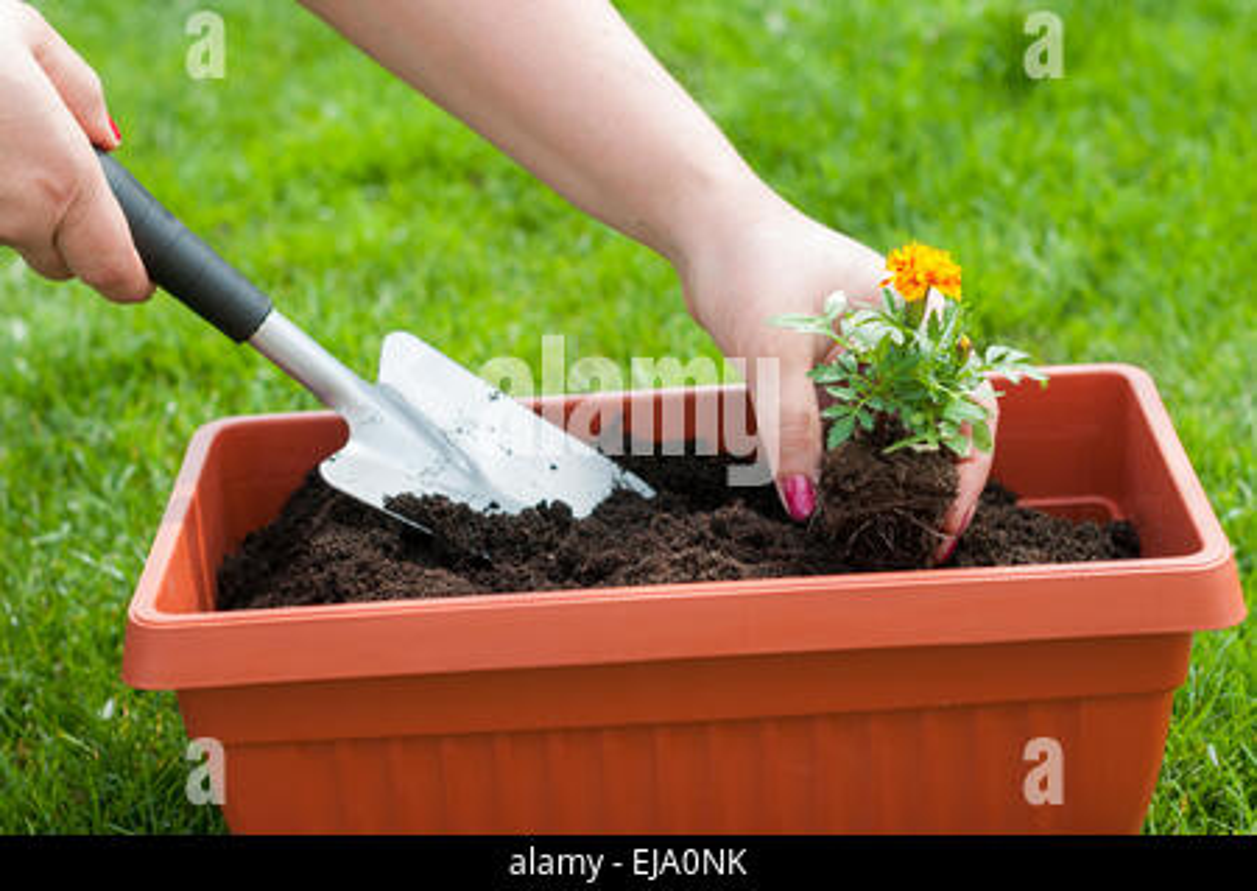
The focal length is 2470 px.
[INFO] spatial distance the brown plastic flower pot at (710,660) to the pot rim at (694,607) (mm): 26
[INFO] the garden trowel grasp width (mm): 67
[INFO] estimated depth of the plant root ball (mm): 887
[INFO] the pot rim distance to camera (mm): 845
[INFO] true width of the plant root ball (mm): 54
